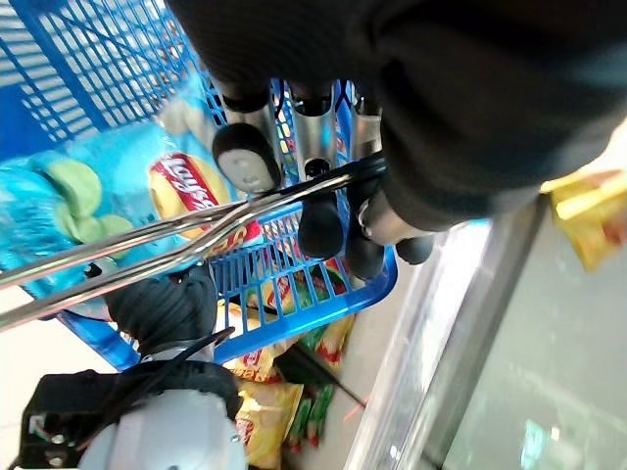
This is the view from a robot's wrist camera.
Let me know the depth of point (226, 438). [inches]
approx. 8 inches

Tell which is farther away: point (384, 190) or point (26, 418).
point (26, 418)

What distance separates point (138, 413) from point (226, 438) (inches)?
approx. 2 inches

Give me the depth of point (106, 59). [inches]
approx. 13 inches

